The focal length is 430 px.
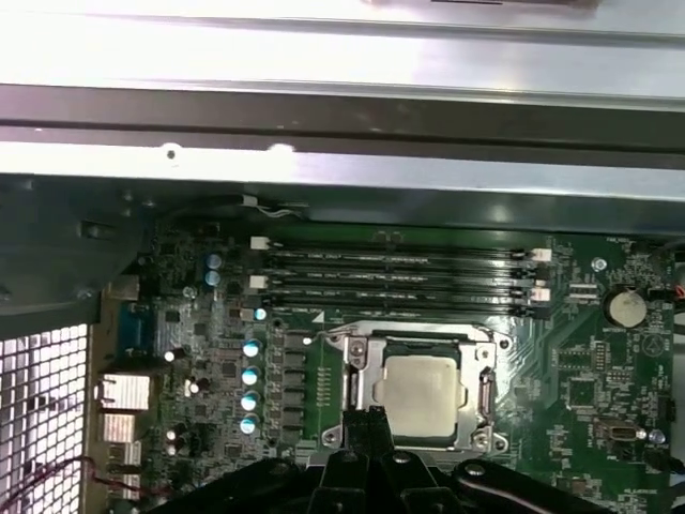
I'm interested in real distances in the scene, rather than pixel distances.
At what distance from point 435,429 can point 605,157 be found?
17.8 cm

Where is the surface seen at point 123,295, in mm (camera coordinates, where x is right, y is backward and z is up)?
(-108, -211, -17)

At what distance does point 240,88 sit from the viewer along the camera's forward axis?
0.870 feet

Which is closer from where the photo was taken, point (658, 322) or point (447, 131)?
point (447, 131)

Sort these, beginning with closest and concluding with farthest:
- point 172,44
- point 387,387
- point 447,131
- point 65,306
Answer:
1. point 447,131
2. point 65,306
3. point 387,387
4. point 172,44

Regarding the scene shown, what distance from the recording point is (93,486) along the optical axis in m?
0.205

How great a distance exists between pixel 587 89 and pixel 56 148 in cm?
29.0

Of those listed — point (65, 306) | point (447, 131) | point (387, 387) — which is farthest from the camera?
point (387, 387)

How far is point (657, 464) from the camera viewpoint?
0.230 m

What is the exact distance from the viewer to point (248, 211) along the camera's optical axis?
0.212m

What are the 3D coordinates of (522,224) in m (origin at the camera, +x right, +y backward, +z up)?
(0.095, -0.220, 0.019)

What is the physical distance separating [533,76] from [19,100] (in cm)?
27.0

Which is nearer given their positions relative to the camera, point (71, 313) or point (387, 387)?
point (71, 313)

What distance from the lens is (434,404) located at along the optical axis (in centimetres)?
22.6

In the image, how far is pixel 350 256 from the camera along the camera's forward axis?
9.24 inches

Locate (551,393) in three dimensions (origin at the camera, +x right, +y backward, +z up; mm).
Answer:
(118, -235, -73)

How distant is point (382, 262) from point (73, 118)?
16.9 centimetres

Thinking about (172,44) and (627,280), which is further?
(172,44)

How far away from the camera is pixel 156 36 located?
26.2 cm

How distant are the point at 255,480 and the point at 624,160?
105mm

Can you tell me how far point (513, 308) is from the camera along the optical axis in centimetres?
23.3

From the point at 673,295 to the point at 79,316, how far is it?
0.300 meters

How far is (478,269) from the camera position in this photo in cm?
23.4
